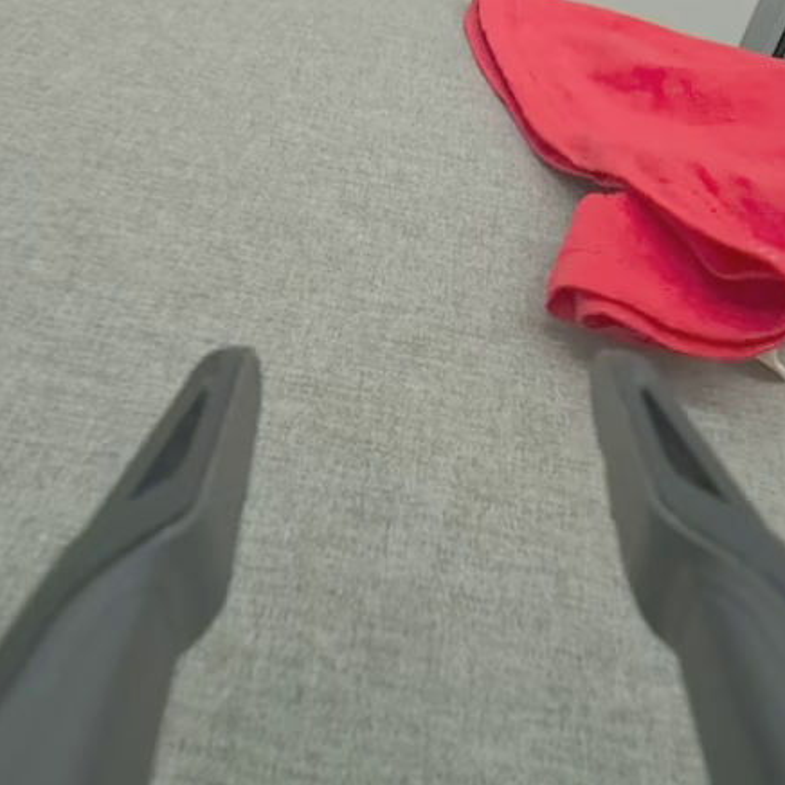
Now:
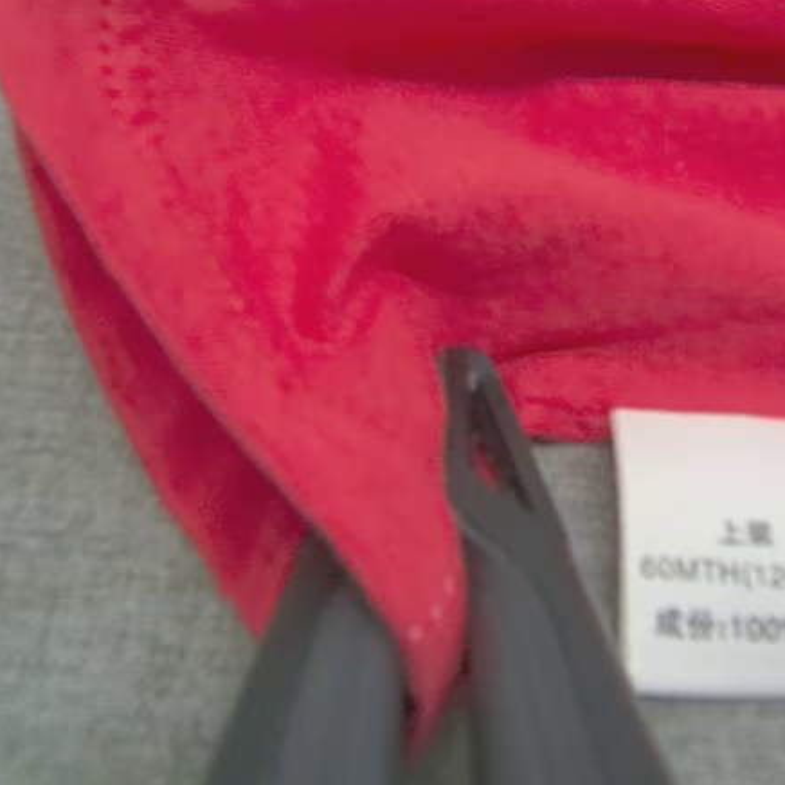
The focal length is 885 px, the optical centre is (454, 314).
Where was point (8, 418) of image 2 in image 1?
[357, 434]
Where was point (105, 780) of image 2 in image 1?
[420, 605]
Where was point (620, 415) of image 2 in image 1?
hidden
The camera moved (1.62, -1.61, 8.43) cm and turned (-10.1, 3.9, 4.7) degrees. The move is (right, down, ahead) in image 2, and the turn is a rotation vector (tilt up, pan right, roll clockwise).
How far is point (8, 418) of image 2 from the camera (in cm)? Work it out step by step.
Match in image 1: (357, 434)
Lens distortion: small
Corrected for the turn = (357, 434) rotated by (10.1, -3.9, -4.7) degrees = (300, 288)
Disparity in x = 300 - 8 = 292 px
Pixels from centre = 300 - 454 = -154 px
Depth = (focal length * move right - pixels from centre * move ahead) / disparity = (885 * 1.62 - (-154) * 8.43) / 292 = (1433.7 - (-1298.22)) / 292 = 2731.92 / 292 = 9.4 cm
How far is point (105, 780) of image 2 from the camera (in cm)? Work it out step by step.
Match in image 1: (420, 605)
Lens distortion: too large to triangulate
Depth by eye ~ 7.4 cm
